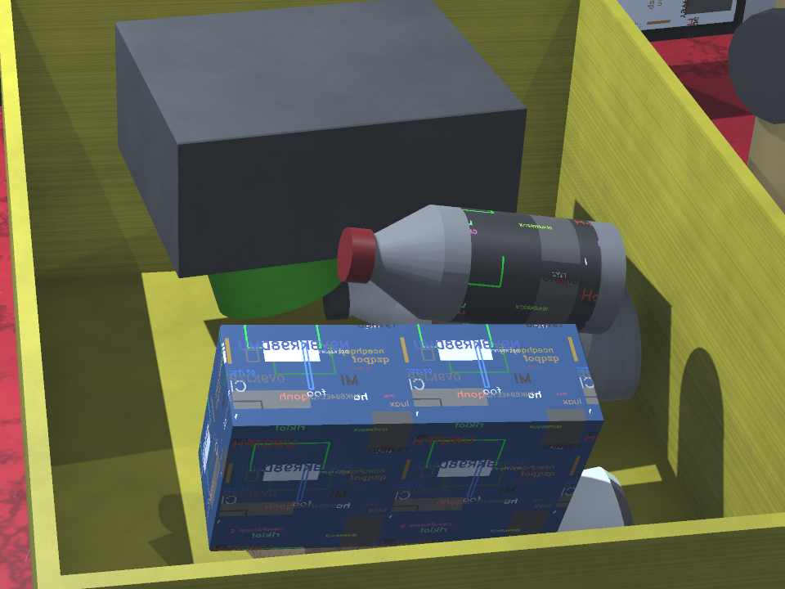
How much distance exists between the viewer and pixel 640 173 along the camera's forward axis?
3.862ft

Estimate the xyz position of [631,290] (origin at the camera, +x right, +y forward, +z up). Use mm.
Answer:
(155, 1207, 2)

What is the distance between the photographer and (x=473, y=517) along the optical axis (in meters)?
0.914

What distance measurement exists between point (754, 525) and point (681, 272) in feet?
1.238

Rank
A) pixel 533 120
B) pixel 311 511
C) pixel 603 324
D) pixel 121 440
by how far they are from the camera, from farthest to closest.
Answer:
pixel 533 120
pixel 121 440
pixel 603 324
pixel 311 511

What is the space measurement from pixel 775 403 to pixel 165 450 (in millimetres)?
375

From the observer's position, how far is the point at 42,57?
1218mm

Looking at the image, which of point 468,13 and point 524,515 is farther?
point 468,13

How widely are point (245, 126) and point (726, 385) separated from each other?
308mm

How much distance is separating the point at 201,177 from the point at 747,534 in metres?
0.406

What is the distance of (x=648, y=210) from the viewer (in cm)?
116.8

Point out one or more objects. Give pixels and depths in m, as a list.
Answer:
- box (307, 128): 1.039 m

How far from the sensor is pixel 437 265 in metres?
1.003

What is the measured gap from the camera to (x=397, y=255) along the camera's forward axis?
1.009 meters

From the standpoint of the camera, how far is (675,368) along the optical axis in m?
1.135

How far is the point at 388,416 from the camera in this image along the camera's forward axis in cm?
84.8

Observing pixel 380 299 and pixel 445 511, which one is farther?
pixel 380 299

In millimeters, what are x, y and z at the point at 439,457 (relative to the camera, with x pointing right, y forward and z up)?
(22, 871, -76)
